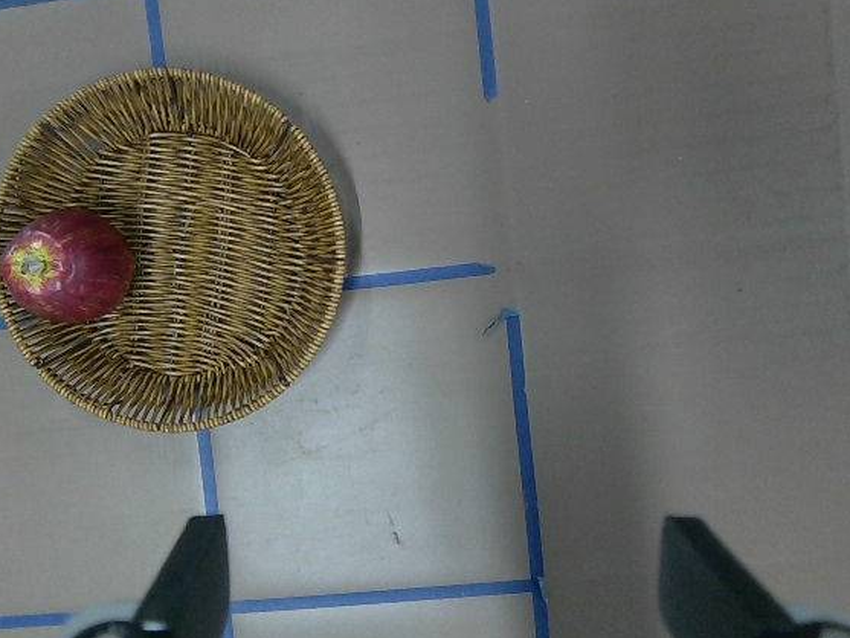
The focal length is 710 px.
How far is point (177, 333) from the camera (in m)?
0.525
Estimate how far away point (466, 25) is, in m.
0.508
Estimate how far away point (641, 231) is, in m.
0.506
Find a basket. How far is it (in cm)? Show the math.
Pixel: (218, 193)
Endpoints: (168, 69), (168, 431)
Size in the image = 431 - 69 = 362 px
Actual size ≈ 25.2 cm
Depth = focal length × actual size / size in the image = 710 × 25.2 / 362 = 49.4 cm
